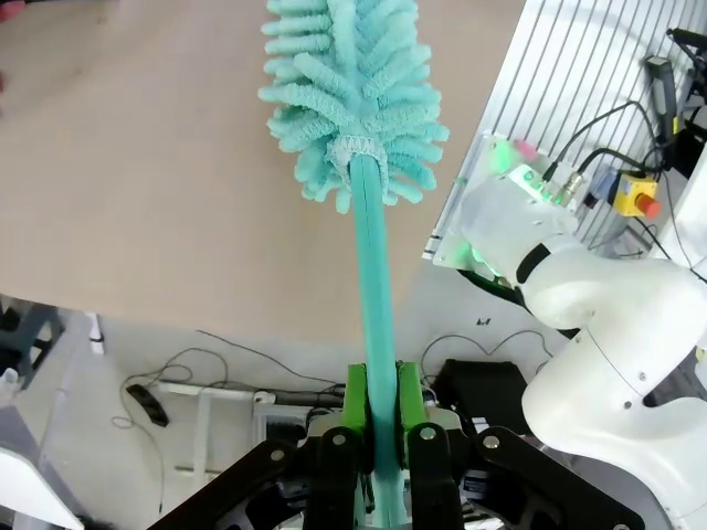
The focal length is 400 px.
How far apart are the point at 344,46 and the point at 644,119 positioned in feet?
2.329

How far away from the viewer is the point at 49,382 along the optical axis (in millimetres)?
1692

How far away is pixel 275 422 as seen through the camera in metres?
1.774

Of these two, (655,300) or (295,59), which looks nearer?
(295,59)

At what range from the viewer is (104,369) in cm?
168.5

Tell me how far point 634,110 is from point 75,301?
36.90 inches

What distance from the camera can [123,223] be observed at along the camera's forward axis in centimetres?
40.5

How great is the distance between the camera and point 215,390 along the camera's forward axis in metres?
1.815

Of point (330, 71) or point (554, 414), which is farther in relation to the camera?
point (554, 414)

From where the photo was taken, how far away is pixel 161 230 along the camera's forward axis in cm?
42.0

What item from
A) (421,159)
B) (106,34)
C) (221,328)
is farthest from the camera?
(221,328)

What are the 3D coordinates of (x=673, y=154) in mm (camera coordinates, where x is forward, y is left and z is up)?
(583, -612, 228)

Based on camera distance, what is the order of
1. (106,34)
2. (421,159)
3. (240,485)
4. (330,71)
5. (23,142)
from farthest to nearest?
(23,142) → (106,34) → (421,159) → (330,71) → (240,485)

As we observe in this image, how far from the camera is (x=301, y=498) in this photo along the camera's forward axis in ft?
0.316

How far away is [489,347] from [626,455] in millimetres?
1690

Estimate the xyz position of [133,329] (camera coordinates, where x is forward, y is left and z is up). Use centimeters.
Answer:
(156.6, 99.3, -25.7)

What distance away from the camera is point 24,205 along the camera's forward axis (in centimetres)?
36.0

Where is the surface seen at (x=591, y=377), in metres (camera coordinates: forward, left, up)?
(0.331, -0.224, -0.101)

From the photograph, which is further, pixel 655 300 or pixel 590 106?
pixel 590 106

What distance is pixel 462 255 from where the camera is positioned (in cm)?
66.3

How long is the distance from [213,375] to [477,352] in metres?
1.312

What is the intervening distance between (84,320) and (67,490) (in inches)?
99.17

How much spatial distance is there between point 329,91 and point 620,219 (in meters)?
0.764
